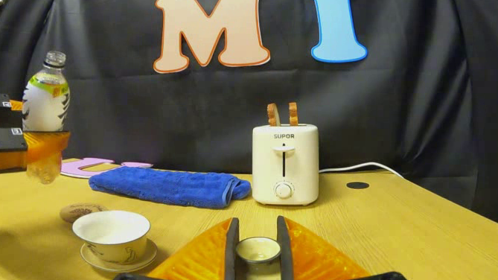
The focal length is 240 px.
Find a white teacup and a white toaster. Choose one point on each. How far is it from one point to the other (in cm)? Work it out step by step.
White teacup: pixel (114, 228), depth ≈ 20.9 cm
White toaster: pixel (283, 143), depth ≈ 42.8 cm
Gap across the image ≈ 23.3 cm
Depth gap = 42.8 - 20.9 = 21.9 cm
Total distance = √(gap across the image² + depth gap²) = √(23.3² + 21.9²) = 32.0 cm
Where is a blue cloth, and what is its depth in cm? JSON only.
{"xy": [203, 190], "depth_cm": 46.7}
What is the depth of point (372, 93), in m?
0.663
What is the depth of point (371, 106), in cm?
66.6
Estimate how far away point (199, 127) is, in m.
0.778
